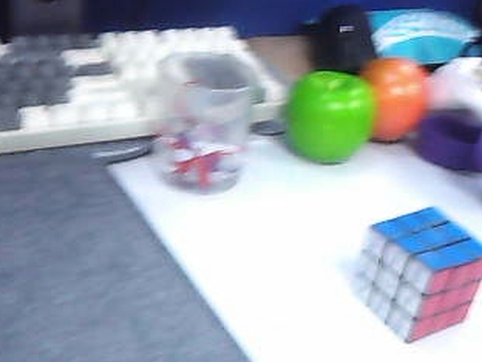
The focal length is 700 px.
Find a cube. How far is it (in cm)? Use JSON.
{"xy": [419, 266], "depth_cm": 42.2}
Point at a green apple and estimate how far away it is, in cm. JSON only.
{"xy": [331, 107], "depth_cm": 59.9}
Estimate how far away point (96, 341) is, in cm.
37.9
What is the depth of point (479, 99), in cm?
62.6
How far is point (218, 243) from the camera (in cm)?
50.8
